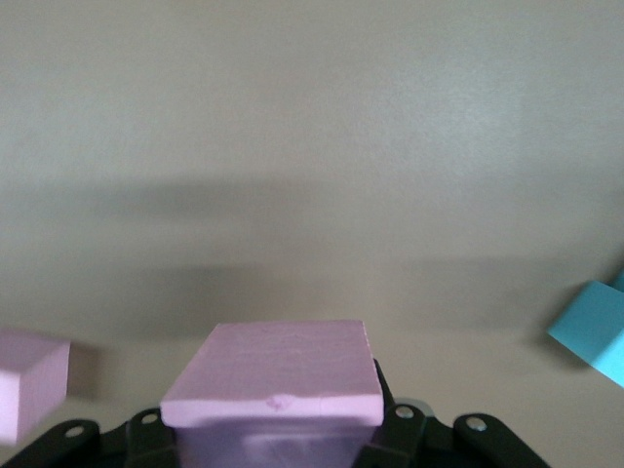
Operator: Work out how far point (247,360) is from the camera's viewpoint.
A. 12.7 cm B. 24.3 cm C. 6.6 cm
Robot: A. 12.7 cm
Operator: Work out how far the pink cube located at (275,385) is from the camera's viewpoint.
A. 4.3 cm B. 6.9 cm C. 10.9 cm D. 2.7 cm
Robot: C. 10.9 cm
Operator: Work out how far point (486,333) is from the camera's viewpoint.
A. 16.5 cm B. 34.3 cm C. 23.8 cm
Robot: B. 34.3 cm
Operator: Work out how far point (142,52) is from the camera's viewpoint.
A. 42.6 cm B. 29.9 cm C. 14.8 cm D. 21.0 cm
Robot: B. 29.9 cm
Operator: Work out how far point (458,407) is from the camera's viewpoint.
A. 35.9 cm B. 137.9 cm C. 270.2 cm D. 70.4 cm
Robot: A. 35.9 cm
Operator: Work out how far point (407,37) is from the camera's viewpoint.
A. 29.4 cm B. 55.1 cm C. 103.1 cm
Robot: A. 29.4 cm
